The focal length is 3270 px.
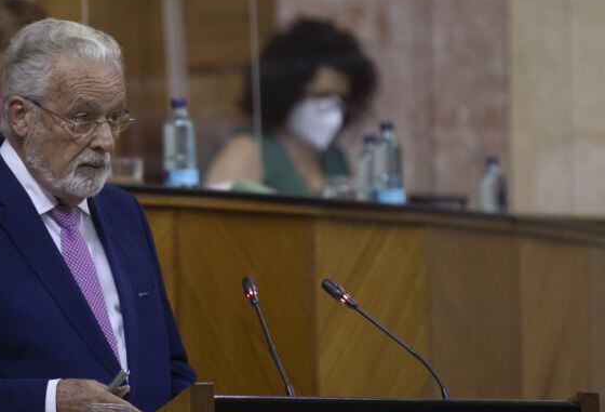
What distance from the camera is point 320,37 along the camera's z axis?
39.0 ft

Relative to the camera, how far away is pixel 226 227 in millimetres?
7671

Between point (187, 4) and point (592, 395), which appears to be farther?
point (187, 4)

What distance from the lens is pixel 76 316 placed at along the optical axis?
526 cm

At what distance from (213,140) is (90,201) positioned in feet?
19.9

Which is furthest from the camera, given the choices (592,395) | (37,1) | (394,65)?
(394,65)

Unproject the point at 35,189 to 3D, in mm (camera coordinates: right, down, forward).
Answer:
(-447, -27, 5466)

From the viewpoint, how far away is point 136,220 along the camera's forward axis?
5901 millimetres

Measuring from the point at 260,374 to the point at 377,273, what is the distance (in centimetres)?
51

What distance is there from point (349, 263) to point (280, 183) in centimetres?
300

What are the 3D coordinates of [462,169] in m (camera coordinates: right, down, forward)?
(0.66, -0.15, 13.50)

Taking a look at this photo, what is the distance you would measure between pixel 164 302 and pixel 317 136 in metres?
5.63

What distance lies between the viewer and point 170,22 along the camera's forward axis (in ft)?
43.9

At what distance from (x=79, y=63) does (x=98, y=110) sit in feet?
0.28

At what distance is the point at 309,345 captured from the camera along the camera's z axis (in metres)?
7.65

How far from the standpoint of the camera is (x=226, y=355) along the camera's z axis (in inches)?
300

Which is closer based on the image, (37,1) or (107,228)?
(107,228)

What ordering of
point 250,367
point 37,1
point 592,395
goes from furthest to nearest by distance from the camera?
point 37,1 → point 250,367 → point 592,395

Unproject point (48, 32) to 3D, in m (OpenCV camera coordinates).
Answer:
(-0.43, -0.29, 5.47)

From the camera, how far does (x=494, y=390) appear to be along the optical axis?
8.64 m

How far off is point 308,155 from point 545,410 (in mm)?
6556

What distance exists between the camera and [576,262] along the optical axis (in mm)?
9477

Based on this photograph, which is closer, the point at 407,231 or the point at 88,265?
the point at 88,265
